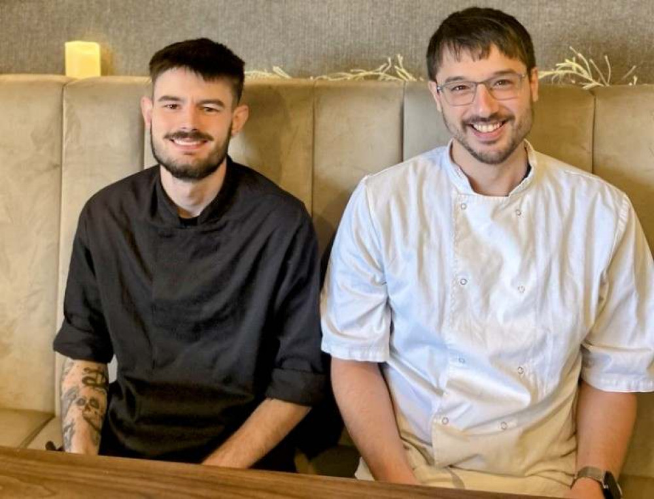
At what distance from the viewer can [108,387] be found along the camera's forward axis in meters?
1.57

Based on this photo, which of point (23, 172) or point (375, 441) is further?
point (23, 172)

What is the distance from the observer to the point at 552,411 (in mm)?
1379

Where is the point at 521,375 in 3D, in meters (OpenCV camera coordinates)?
(0.36, 0.23, 1.35)

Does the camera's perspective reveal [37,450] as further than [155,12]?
No

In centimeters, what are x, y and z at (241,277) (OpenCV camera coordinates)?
(-17, 6, 145)

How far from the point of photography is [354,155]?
1597 mm

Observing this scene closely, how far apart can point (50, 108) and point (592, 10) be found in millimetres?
1286

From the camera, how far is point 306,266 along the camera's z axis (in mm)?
1460

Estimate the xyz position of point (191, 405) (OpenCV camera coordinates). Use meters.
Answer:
(-0.28, 0.32, 1.48)

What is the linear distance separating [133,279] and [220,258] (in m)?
0.19

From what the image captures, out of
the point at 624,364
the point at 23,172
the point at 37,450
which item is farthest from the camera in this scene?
the point at 23,172

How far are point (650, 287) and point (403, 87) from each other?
25.7 inches

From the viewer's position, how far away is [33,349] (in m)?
1.73

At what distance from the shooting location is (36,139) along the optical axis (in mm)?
1697

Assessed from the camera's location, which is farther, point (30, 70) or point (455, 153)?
point (30, 70)

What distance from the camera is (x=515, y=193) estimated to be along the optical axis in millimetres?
1361

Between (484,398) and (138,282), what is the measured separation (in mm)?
722

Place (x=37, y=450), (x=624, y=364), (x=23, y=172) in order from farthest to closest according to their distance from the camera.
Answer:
(x=23, y=172), (x=624, y=364), (x=37, y=450)

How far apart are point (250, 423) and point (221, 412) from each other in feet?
0.23

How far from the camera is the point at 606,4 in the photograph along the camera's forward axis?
1.70 m

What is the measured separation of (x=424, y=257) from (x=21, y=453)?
76 centimetres

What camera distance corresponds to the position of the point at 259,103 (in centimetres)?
161
